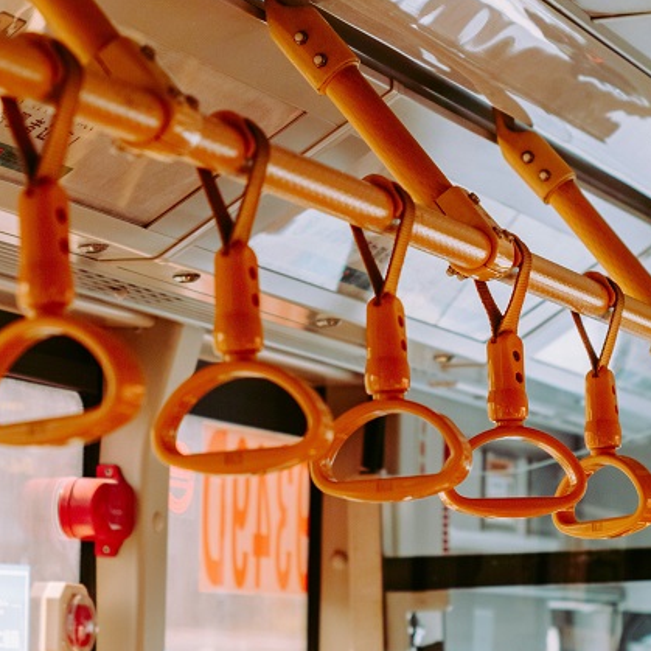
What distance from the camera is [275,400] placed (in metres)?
4.43

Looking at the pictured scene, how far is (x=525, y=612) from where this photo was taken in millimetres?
4539

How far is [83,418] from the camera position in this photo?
1.27 meters

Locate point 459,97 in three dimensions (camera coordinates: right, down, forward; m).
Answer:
(0.25, -0.43, 2.82)

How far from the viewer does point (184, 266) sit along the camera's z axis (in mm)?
2927

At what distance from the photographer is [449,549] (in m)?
4.58

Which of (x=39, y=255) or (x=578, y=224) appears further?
(x=578, y=224)

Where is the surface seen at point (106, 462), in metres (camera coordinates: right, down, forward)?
(-0.53, 0.33, 3.68)

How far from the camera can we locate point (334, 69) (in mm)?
2156

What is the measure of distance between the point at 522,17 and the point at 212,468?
1.22 meters

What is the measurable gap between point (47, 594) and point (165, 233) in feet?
3.56

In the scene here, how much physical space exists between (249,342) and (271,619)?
10.1ft

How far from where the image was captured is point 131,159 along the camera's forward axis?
2.60 meters

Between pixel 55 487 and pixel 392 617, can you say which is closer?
pixel 55 487

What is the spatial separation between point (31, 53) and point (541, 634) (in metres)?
3.55

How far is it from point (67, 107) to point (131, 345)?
240 cm

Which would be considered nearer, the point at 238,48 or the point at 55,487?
the point at 238,48

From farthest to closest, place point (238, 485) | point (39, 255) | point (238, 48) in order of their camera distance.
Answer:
point (238, 485) → point (238, 48) → point (39, 255)

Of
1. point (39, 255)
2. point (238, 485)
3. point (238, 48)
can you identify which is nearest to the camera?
point (39, 255)

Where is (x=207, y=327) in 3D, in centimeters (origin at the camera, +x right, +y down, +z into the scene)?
(-28, 0, 359)

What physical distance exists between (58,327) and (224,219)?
24cm

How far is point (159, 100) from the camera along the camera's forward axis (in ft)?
4.59

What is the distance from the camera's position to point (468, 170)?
120 inches
